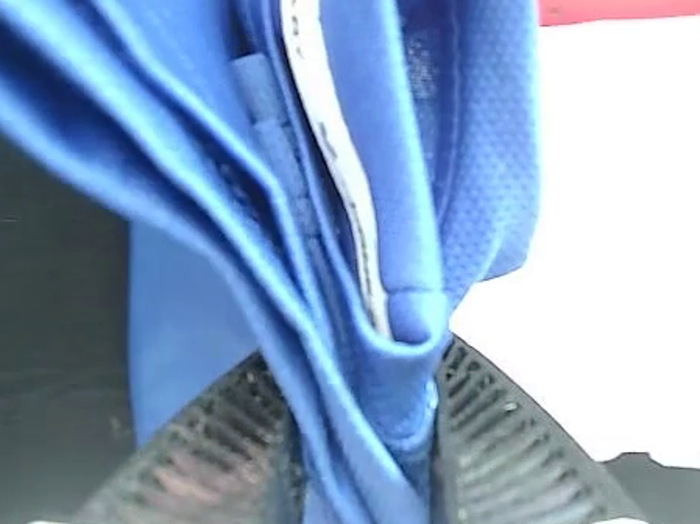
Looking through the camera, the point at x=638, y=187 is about 0.231 m away.
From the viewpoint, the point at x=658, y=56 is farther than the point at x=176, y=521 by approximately 0.145 m.
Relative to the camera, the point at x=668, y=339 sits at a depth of 0.234 m.
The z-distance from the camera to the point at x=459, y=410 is 0.104 m.
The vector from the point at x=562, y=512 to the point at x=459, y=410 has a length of 0.022 m.
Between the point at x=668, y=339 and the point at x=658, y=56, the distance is 0.095 m.
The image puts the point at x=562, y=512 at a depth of 0.086 m.
